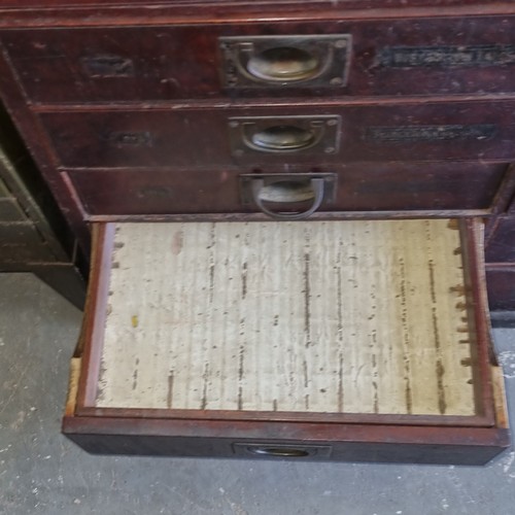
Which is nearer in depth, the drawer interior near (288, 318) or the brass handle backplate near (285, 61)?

brass handle backplate

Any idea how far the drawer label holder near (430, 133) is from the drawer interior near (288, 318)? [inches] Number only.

9.4

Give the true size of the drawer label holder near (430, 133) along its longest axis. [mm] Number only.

115

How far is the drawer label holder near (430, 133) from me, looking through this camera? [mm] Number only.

919

